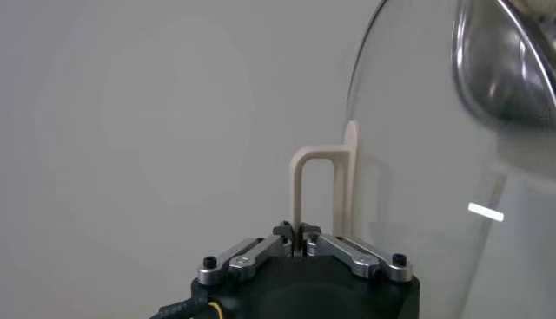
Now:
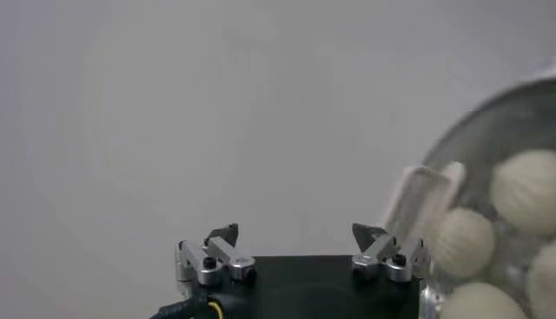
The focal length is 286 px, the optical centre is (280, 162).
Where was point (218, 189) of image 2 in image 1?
[251, 51]
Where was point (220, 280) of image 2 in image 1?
on the gripper
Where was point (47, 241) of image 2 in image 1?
[99, 152]
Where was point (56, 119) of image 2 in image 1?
[58, 21]
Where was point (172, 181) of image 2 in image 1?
[200, 56]
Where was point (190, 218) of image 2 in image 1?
[230, 92]
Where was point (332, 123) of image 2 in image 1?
out of view
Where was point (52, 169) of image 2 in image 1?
[76, 78]
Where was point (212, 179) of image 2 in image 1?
[242, 42]
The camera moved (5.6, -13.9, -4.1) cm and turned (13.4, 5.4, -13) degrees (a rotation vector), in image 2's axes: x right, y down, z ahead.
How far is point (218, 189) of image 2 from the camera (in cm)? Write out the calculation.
In image 1: (251, 51)
Lens distortion: small
Without the rotation = (251, 51) rotated by (-13.4, -5.4, 13) degrees = (243, 115)
Disparity in y = 115 - 189 = -74 px
Pixels from centre = 115 - 162 = -47 px
Depth = (focal length * move down - pixels from centre * move ahead) / disparity = (286 * (-13.9) - (-47) * (-4.1)) / (-74) = (-3975.4 - 192.7) / (-74) = -4168.1 / (-74) = 56.3 cm
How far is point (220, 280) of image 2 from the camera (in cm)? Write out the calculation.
In image 1: it moves with the camera, so can't triangulate
Depth ≈ 15.2 cm
